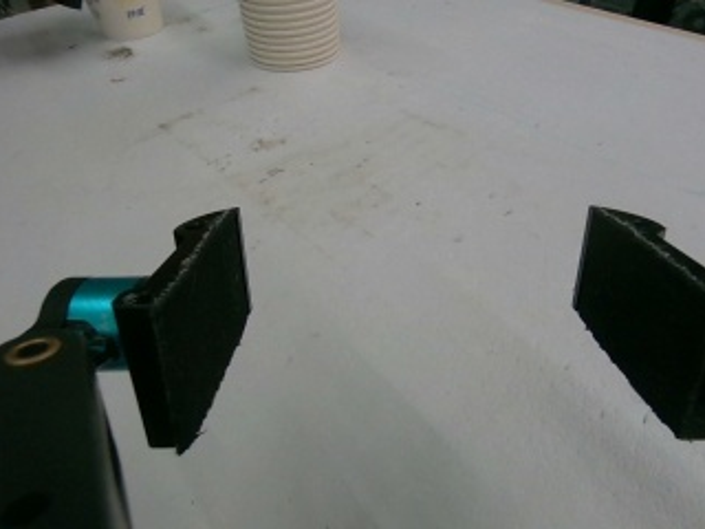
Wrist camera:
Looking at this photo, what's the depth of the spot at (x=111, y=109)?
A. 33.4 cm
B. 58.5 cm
A.

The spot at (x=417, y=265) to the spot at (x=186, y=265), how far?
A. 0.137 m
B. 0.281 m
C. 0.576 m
A.

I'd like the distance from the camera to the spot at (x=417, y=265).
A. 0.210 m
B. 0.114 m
A.

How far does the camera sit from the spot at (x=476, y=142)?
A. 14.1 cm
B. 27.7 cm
B.

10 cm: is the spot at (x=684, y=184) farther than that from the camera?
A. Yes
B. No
A.

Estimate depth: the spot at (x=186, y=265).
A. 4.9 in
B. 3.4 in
B.

